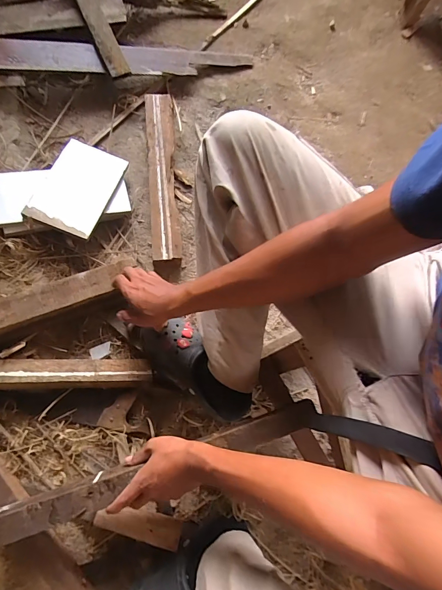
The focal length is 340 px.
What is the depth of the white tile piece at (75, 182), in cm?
76.9
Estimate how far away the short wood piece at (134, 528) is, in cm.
59.7
